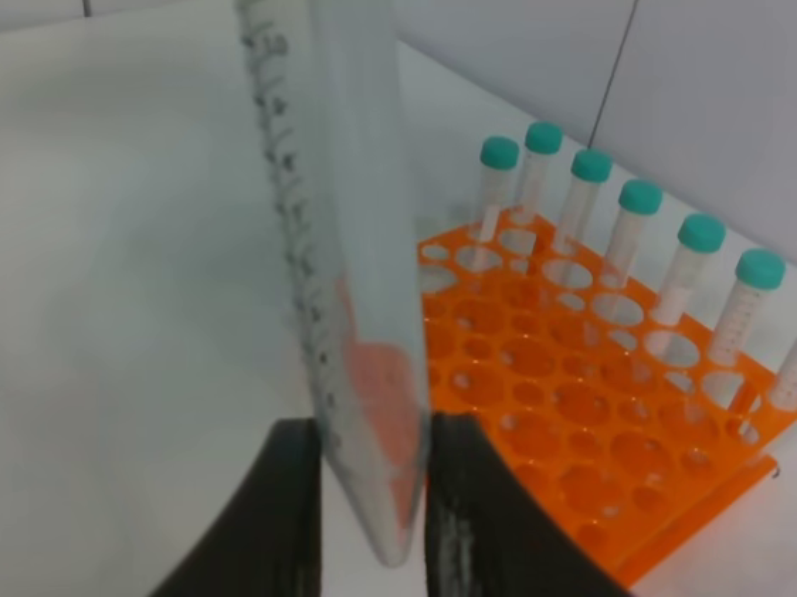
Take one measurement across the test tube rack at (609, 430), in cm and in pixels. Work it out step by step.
Actual size ≈ 20.4 cm
Opposite edges: (440, 236), (726, 507)
Size in pixels = sqrt((726 - 440)^2 + (507 - 236)^2) = 394 px
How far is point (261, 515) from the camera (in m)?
0.090
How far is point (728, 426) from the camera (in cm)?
40.9
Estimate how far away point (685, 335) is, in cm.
45.3
